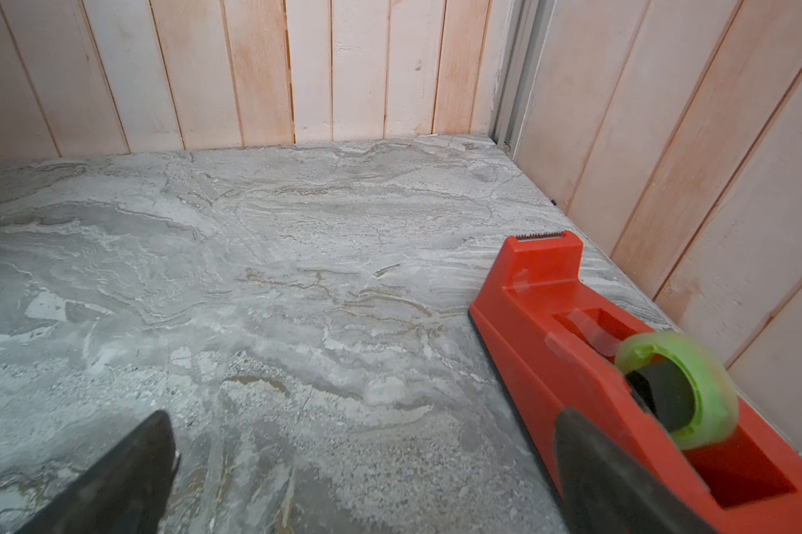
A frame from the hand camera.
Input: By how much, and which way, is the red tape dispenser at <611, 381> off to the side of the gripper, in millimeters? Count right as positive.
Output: 100
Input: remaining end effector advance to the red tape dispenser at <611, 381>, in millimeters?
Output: 44
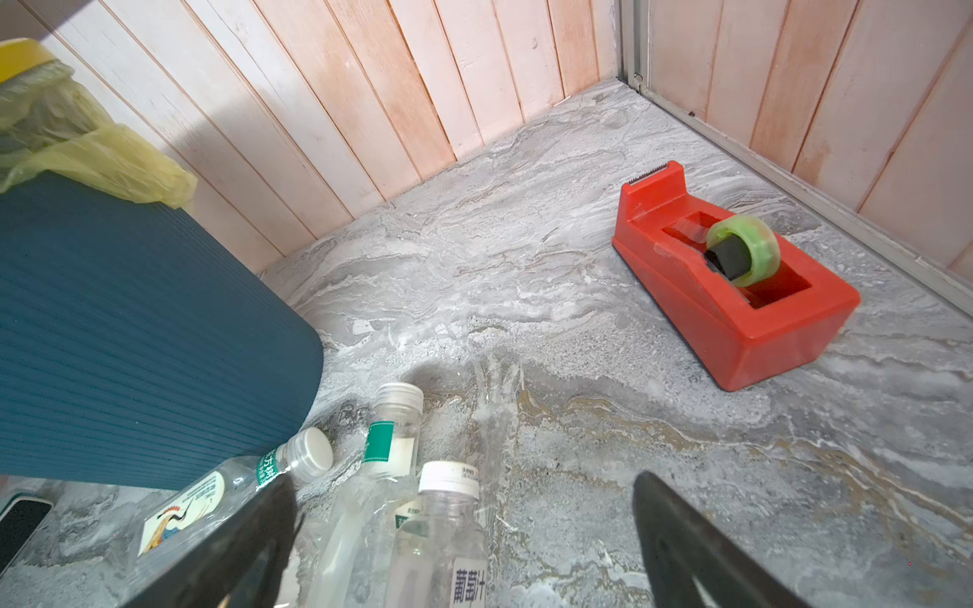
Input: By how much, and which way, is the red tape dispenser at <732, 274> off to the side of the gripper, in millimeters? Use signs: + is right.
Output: 164
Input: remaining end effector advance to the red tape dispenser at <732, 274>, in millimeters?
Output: 124
